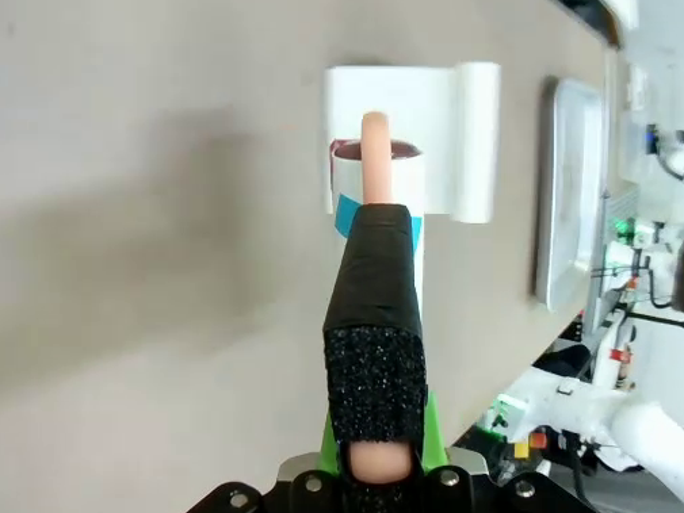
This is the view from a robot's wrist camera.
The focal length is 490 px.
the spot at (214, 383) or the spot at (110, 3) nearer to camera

the spot at (110, 3)

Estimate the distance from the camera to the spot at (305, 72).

30.7 cm

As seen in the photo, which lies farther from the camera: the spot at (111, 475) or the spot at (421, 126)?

the spot at (421, 126)

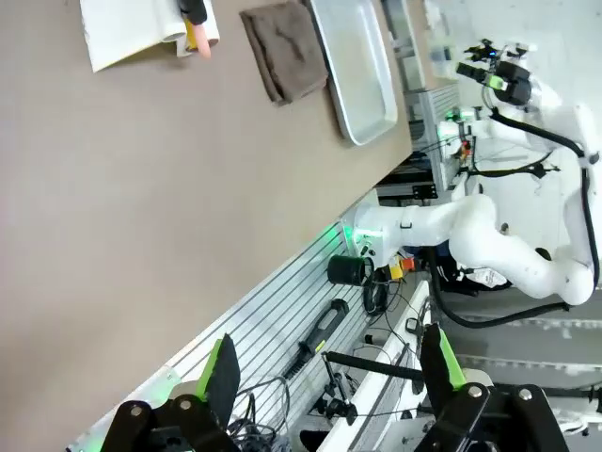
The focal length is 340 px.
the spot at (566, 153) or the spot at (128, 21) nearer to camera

the spot at (128, 21)

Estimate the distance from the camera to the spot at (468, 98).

267.9 cm

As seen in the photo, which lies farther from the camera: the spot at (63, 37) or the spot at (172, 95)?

the spot at (172, 95)

